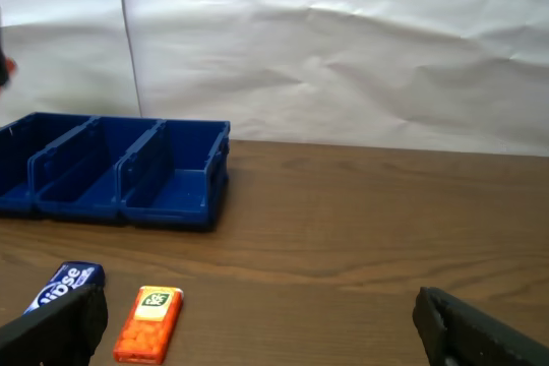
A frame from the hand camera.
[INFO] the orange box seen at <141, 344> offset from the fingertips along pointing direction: 8.9 cm
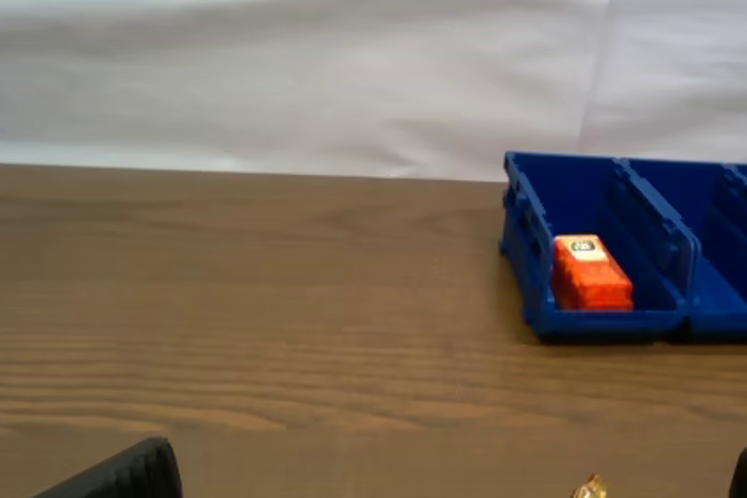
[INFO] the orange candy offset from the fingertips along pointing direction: 27.7 cm
